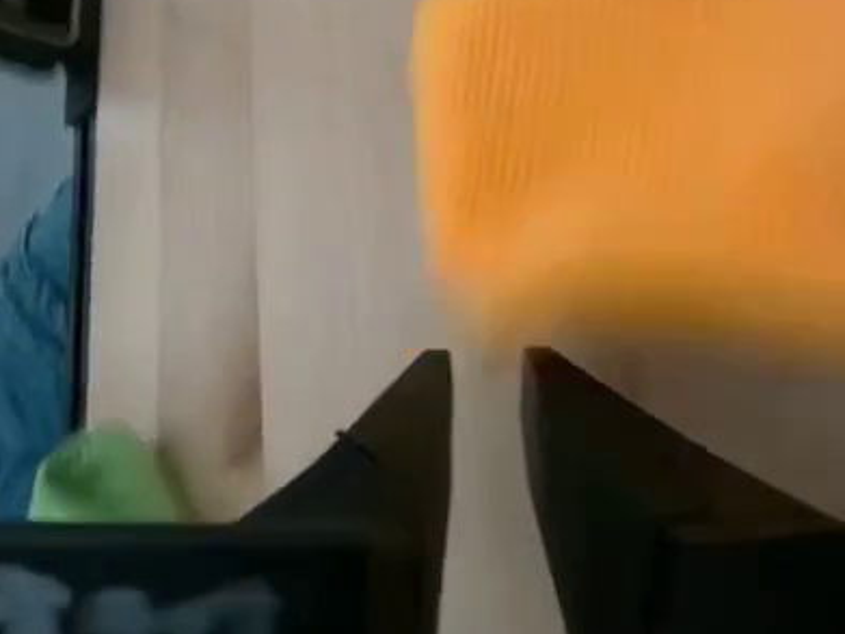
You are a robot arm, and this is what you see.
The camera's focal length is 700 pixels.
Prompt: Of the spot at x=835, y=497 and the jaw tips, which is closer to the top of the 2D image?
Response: The jaw tips.

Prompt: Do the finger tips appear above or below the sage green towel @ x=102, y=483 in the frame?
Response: Above.

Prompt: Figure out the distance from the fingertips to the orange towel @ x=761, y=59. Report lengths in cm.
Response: About 6.0 centimeters.

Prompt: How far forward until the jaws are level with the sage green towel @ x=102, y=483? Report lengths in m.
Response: About 0.045 meters.

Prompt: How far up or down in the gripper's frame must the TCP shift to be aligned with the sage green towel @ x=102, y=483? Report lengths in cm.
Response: Down: 5.7 centimeters.

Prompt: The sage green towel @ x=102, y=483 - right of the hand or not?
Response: No.

